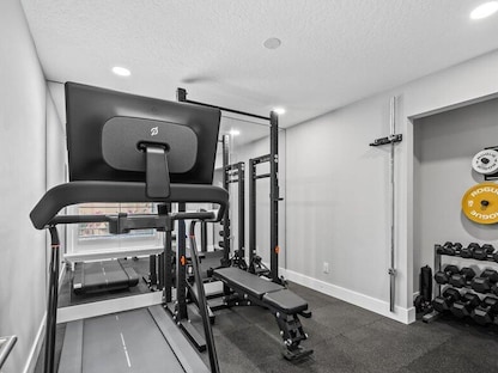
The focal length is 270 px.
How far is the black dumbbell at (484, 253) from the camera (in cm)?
281.8
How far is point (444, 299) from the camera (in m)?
2.937
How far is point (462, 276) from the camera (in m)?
2.867
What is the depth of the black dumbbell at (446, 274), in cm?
299.0
